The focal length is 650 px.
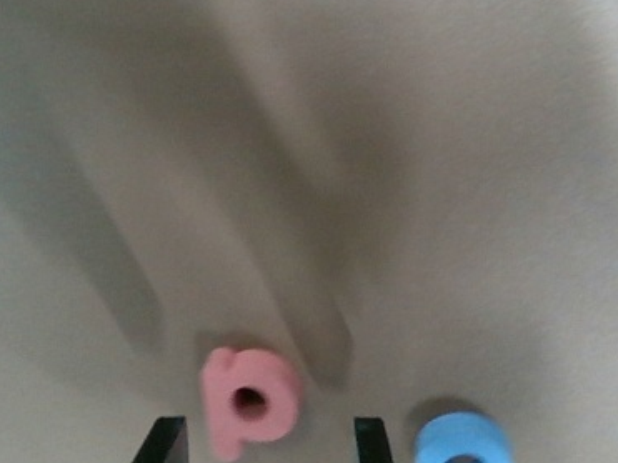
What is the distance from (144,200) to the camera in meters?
0.16

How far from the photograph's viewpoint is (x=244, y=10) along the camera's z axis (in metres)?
0.14

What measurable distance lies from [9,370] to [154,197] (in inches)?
3.06

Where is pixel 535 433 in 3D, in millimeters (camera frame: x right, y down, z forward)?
(59, 52, 169)

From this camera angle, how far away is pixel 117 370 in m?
0.18

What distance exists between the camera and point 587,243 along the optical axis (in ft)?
0.47

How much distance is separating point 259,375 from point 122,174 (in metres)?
0.06

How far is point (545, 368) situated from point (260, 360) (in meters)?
0.07

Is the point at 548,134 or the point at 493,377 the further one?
the point at 493,377

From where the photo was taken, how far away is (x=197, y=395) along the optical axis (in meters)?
0.18

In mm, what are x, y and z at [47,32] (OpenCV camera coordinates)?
(-59, -45, 144)

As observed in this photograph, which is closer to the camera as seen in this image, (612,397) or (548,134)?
(548,134)

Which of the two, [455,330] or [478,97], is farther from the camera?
[455,330]

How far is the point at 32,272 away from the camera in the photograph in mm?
173

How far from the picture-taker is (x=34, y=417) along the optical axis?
0.20 m

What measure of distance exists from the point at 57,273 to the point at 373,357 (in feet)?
0.28

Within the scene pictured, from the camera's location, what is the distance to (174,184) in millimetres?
155

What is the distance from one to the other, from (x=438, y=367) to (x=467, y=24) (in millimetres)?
84

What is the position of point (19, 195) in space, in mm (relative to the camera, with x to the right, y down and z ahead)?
(-74, -9, 164)

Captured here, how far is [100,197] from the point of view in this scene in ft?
0.53
